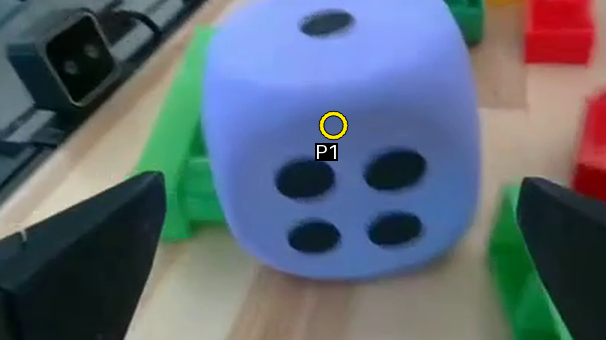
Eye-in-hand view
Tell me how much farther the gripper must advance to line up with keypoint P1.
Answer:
Approximately 23 mm
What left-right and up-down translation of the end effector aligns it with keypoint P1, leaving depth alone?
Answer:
1 mm to the left and 7 mm up
